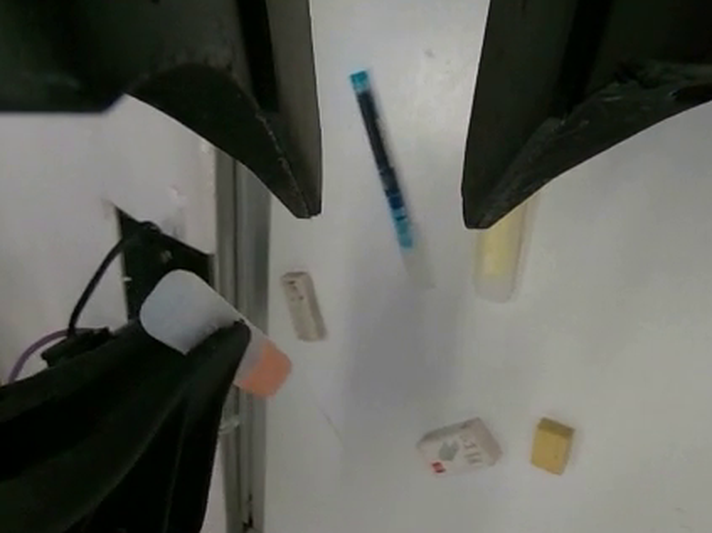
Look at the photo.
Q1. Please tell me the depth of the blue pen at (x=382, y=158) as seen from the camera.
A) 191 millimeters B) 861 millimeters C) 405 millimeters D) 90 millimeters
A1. C)

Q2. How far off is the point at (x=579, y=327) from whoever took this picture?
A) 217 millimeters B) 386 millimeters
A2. B)

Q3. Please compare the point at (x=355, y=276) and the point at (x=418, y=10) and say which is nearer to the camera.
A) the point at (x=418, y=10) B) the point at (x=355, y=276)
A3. A)

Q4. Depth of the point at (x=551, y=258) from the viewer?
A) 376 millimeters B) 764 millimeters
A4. A)

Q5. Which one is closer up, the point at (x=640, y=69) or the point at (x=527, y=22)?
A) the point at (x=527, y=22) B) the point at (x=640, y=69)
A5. B)

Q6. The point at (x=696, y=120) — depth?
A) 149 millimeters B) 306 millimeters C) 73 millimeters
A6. B)

